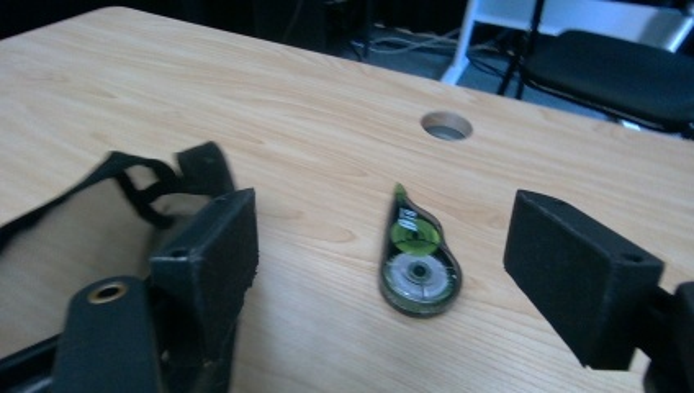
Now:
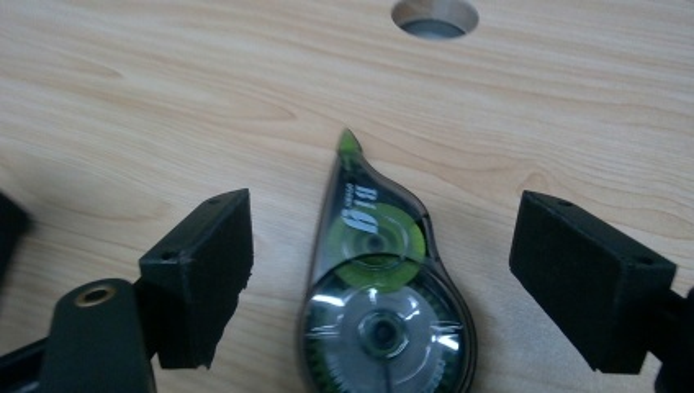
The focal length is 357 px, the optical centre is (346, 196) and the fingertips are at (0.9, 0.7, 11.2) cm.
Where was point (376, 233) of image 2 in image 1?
[416, 231]
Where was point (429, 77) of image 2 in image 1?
[442, 160]
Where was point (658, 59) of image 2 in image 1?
[574, 163]
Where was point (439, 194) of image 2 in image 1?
[446, 220]
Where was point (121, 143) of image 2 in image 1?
[270, 179]
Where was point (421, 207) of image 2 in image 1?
[437, 222]
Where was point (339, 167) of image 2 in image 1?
[395, 201]
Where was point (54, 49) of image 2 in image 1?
[223, 125]
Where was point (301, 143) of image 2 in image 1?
[371, 189]
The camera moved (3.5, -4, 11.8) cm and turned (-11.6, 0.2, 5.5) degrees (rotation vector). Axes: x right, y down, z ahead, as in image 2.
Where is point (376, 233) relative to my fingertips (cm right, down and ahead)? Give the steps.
Match in image 1: (416, 231)
Lens distortion: small
Without the rotation = (416, 231) rotated by (11.6, -0.2, -5.5) degrees = (414, 152)
Disparity in y = 152 - 233 = -81 px
Pixels from centre = 152 - 196 = -44 px
Depth = (focal length * move down - pixels from centre * move ahead) / disparity = (357 * (-4) - (-44) * 11.8) / (-81) = (-1428 - (-519.2)) / (-81) = -908.8 / (-81) = 11.2 cm
Right of the camera = (x - centre x) * depth / focal length = (376 - 346) * 11.2 / 357 = 0.9 cm
Down from the camera = (y - centre y) * depth / focal length = (233 - 196) * 11.2 / 357 = 1.2 cm
From the fingertips = (right, down, depth) - fingertips = (0.9, 1.2, 11.2) - (0.9, 0.7, 11.2) = (0.0, 0.5, 0.0) cm
Between the fingers? yes
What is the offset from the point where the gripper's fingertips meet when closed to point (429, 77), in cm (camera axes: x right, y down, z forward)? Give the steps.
Match in image 1: (442, 160)
Lens distortion: small
Without the rotation = (442, 160) rotated by (11.6, -0.2, -5.5) degrees = (437, 75)
Disparity in x = 437 - 429 = 8 px, too small to triangulate
Depth by eye: about 17.5 cm
Right of the camera = (x - centre x) * depth / focal length = (429 - 346) * 17.5 / 357 = 4.1 cm
Down from the camera = (y - centre y) * depth / focal length = (77 - 196) * 17.5 / 357 = -5.8 cm
From the fingertips = (right, down, depth) - fingertips = (4.1, -5.8, 17.5) - (0.9, 0.7, 11.2) = (3.2, -6.5, 6.3) cm
Between the fingers? no
